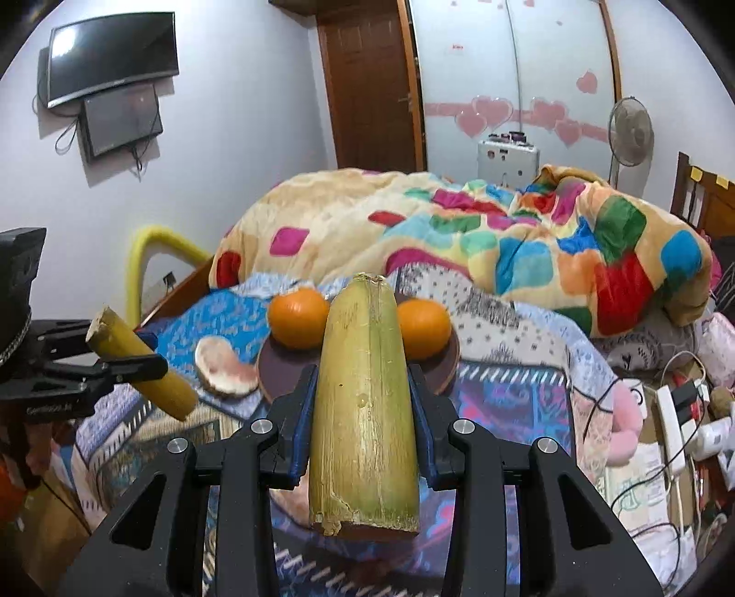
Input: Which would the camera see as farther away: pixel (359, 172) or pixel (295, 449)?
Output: pixel (359, 172)
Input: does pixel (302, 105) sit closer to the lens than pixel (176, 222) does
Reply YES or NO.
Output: NO
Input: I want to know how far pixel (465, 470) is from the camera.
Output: about 6.1 centimeters
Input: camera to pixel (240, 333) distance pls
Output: about 34.1 centimeters
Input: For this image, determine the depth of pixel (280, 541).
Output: about 13.6 centimeters
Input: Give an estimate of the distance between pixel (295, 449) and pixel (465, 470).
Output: about 4.7 centimeters
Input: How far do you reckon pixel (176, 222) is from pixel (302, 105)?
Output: about 164.7 centimeters
